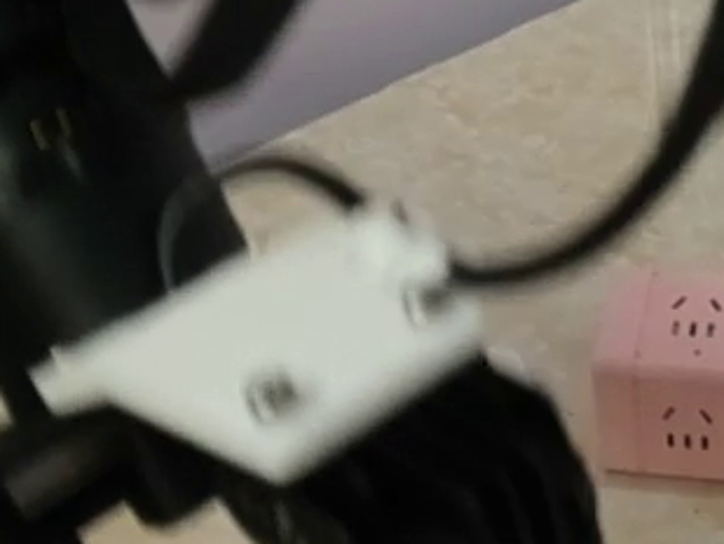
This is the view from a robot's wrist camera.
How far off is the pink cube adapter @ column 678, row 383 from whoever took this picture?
about 16.2 inches
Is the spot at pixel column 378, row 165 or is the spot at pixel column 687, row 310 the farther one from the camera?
the spot at pixel column 378, row 165
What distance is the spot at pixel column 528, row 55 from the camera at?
about 28.6 inches
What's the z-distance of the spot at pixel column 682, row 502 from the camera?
about 17.1 inches
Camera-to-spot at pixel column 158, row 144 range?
about 8.4 inches
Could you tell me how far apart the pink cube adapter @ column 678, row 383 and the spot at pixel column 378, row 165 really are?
about 11.3 inches
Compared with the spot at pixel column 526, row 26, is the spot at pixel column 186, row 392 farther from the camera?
no
